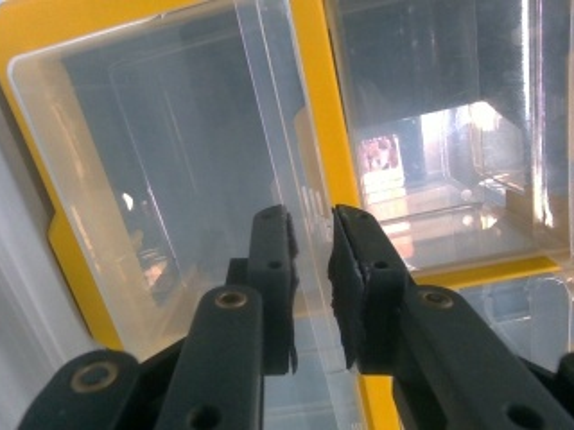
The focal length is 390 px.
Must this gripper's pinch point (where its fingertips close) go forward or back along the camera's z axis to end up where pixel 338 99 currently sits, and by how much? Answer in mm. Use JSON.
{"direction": "forward", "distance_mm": 22}

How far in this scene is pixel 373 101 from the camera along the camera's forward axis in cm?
20.1

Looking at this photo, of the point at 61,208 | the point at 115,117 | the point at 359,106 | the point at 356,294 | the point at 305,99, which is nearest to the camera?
the point at 356,294

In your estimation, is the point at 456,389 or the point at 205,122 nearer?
the point at 456,389

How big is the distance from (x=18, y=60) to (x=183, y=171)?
75 millimetres

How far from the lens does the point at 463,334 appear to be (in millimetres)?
63

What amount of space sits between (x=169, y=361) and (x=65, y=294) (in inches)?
4.16

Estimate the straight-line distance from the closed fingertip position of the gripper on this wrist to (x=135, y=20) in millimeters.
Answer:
94

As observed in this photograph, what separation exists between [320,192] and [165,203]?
0.091 meters

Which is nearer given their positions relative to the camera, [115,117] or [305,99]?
[305,99]

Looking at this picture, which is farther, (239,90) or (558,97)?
(239,90)

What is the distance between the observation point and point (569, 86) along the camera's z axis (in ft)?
0.435

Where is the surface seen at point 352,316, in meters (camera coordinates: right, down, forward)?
(0.014, 0.022, 0.085)

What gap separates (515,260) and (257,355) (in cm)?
13.7

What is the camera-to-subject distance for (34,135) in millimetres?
133

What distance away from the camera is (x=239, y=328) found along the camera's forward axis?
0.064 meters

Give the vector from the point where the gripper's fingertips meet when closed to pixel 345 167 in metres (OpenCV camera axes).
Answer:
(0.015, -0.025, 0.026)

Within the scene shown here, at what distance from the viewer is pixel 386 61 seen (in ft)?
0.637

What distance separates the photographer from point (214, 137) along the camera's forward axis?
17.7cm

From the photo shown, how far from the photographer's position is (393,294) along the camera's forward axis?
0.252 ft

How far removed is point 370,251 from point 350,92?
0.452 feet

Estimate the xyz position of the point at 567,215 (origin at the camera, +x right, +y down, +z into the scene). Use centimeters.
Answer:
(10.1, 0.0, 14.2)

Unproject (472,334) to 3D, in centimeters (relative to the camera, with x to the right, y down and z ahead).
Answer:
(3.0, 1.9, 6.3)

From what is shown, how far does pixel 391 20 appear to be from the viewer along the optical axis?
18.9 cm

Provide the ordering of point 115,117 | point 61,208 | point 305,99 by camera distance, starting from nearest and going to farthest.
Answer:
point 305,99 → point 61,208 → point 115,117

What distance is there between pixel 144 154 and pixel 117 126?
16 mm

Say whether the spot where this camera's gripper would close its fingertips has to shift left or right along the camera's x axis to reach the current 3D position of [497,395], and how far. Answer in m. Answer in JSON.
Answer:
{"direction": "right", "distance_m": 0.021}
